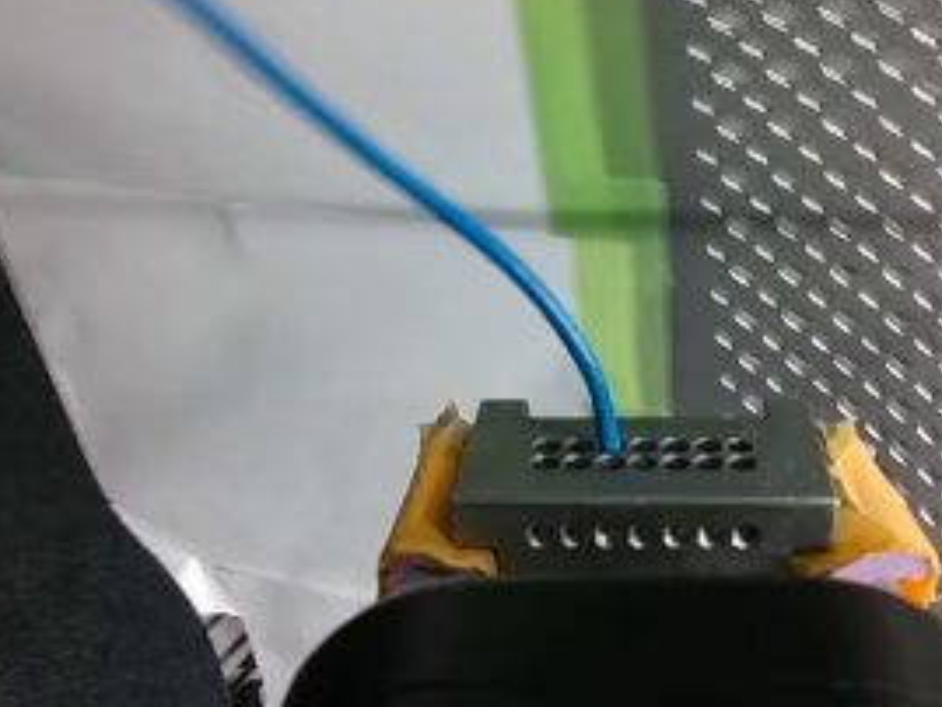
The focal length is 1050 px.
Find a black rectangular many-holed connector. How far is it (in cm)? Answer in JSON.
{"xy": [712, 502], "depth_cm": 11.3}
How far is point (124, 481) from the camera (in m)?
0.640
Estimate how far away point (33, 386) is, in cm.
61.1
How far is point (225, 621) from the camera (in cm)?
68.8
